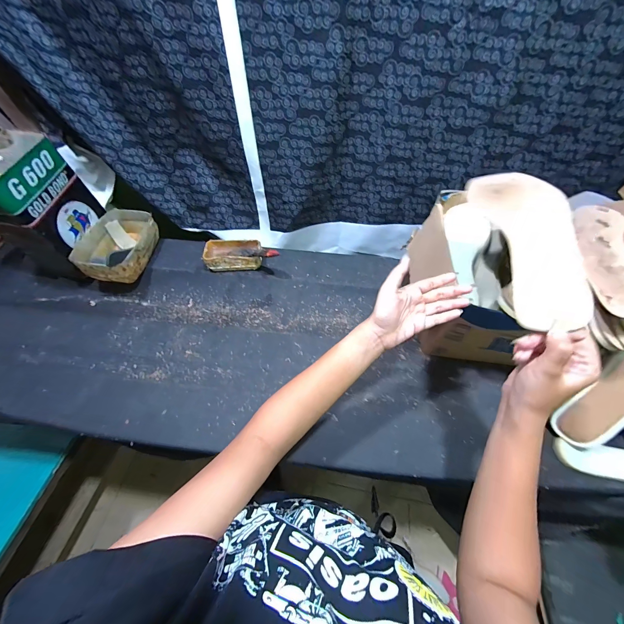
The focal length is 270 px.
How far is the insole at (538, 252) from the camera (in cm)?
31.0
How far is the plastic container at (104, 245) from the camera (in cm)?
64.0
